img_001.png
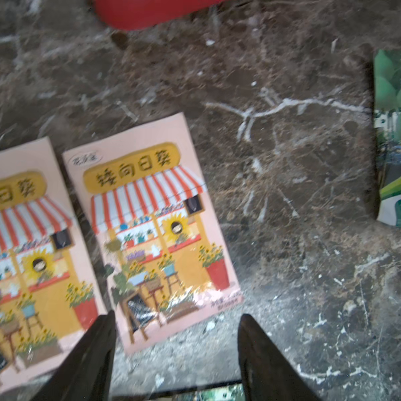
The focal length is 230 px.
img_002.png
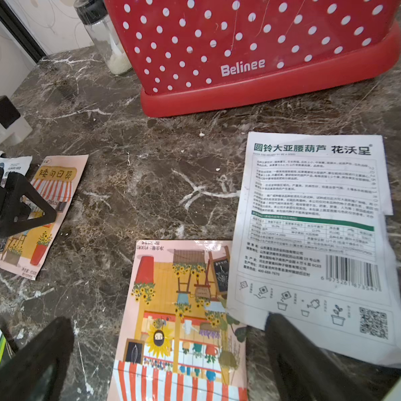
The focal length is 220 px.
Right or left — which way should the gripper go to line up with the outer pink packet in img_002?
left

